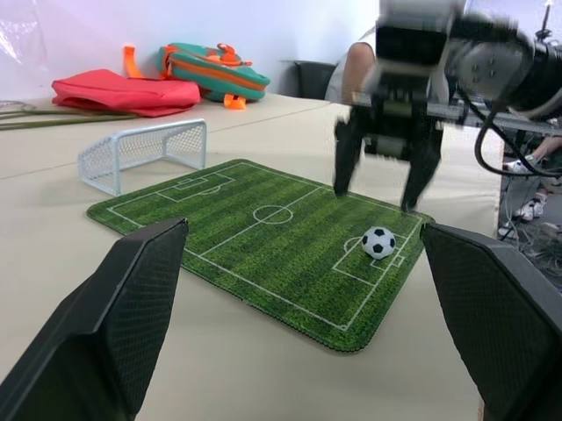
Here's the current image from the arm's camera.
What's the grasp width for the soccer ball near (x=379, y=241), in cm?
Answer:
2.2 centimetres.
